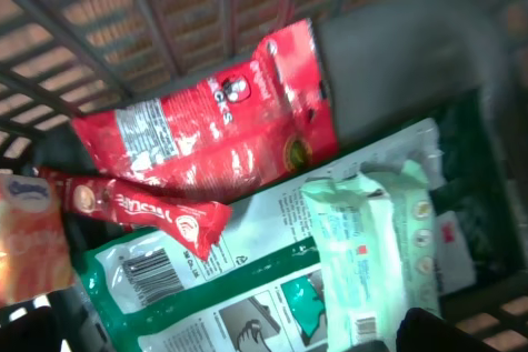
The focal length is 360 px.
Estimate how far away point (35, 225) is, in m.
0.210
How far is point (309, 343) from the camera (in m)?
0.258
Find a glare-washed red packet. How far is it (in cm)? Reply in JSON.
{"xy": [101, 198], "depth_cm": 23.1}
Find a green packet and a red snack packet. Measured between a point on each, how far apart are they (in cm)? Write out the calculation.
Green packet: pixel (370, 209), depth ~ 21.9 cm
Red snack packet: pixel (205, 142), depth ~ 22.2 cm
Gap in the image plane ~ 10.8 cm
Depth gap = 22.2 - 21.9 = 0.3 cm
Total distance = sqrt(gap in the image plane**2 + depth gap**2) = sqrt(10.8**2 + 0.3**2) = 10.8 cm
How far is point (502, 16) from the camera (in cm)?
23.5
